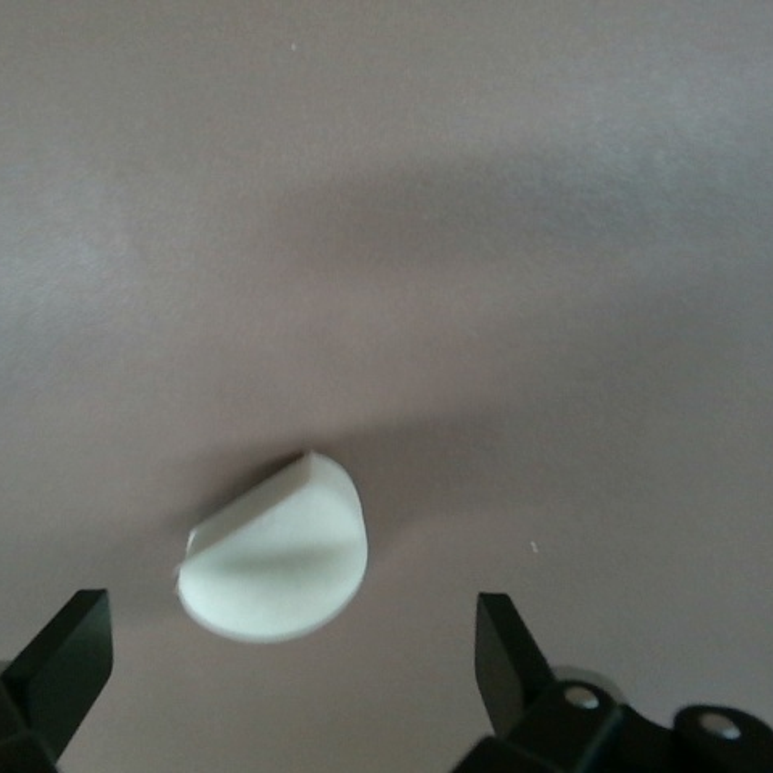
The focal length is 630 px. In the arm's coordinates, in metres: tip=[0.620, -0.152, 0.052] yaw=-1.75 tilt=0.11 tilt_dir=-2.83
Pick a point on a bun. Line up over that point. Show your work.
Bun: pixel (274, 564)
Spot straight below the gripper: (294, 563)
Error right in the picture ≈ -0.006 m
Error up in the picture ≈ 0.000 m
Picture right, in the arm's axes = (cos(yaw), sin(yaw)) = (cos(-1.75), sin(-1.75)) = (-0.178, -0.984)
Picture up, in the arm's axes = (-sin(yaw), cos(yaw)) = (0.984, -0.178)
Move = error right × picture right + error up × picture up = -0.006 × (-0.178, -0.984) + 0.000 × (0.984, -0.178) = (0.001, 0.006) m
Target = tip + move = (0.620, -0.152) + (0.001, 0.006) = (0.621, -0.146) m
Length of the move = √(0.001² + 0.006²) = 0.006 m
Lined up to begin with (within 0.02 m)? 0.006 < 0.02, so yes
